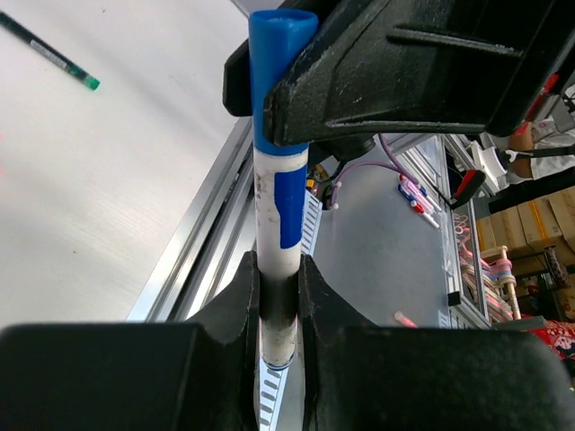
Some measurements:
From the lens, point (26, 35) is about 302 mm away.
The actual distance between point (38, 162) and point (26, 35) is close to 121 mm.
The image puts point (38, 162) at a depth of 274 mm.
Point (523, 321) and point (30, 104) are 1917 mm apart.
